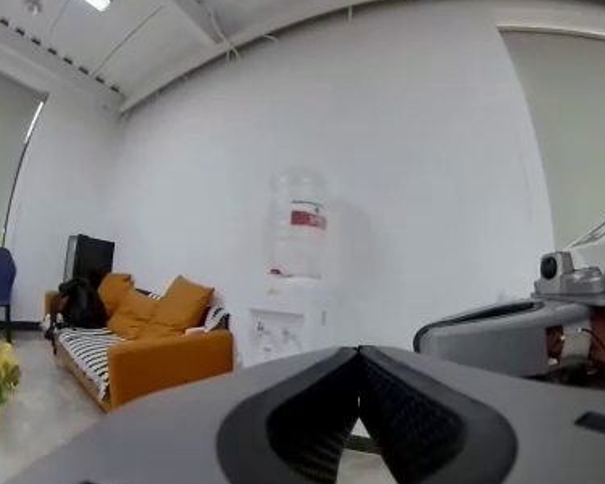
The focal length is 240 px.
Question: Give me the range from the camera to pixel column 478, row 286.
Answer: around 86 centimetres

Question: I'd like to know the distance between pixel column 539, row 320 and pixel column 402, row 384.
Answer: around 9 centimetres

Question: camera distance: pixel column 442, row 39 less than pixel column 216, row 158? Answer yes or no.
Answer: yes

Question: Tell me which of pixel column 402, row 384 and pixel column 476, row 137 sits nearer to the lens.
Answer: pixel column 402, row 384

Question: Of the two, pixel column 539, row 320 and pixel column 279, row 292, which is closest to the camera?
Answer: pixel column 539, row 320

